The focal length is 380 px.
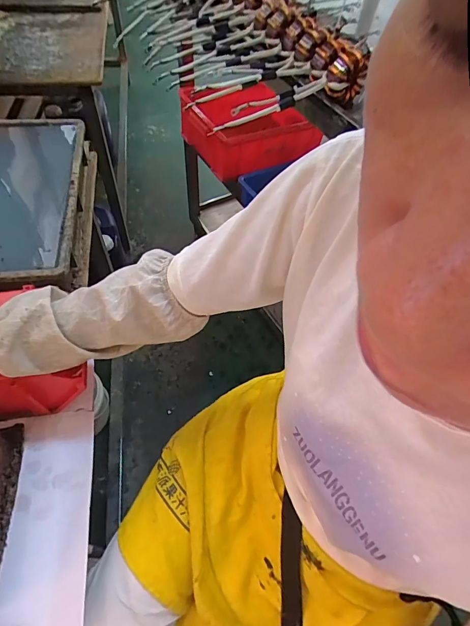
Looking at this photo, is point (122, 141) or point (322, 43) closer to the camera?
point (322, 43)

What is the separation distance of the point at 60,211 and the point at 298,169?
143.7 cm

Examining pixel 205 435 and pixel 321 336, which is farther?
pixel 205 435

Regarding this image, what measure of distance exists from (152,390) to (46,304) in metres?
1.020

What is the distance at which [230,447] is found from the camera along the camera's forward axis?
49.2 centimetres

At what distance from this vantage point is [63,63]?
3.677 ft

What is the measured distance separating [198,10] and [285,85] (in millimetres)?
383

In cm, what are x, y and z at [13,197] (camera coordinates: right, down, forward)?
(-77.6, -40.5, 131.8)

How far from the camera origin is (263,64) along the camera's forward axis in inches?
30.23

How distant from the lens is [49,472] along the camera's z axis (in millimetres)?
499

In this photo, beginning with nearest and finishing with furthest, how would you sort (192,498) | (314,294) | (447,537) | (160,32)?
(447,537), (314,294), (192,498), (160,32)

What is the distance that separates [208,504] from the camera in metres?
0.460

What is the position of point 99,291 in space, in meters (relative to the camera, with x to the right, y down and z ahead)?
(-0.149, -0.024, 0.415)

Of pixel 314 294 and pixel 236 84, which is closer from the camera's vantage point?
pixel 314 294

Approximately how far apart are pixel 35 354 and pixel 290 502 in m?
0.332

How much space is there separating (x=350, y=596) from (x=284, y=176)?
421mm

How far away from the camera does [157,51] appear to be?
83.8 centimetres

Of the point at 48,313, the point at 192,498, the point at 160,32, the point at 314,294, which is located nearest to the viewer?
the point at 314,294

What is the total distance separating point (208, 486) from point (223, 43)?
85.7cm

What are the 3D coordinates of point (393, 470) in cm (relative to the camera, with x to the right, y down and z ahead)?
(10.9, 10.8, 25.8)

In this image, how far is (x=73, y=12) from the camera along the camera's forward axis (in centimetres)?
133.8

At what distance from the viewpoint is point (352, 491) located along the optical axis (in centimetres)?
29.2

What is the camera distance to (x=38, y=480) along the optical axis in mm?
496
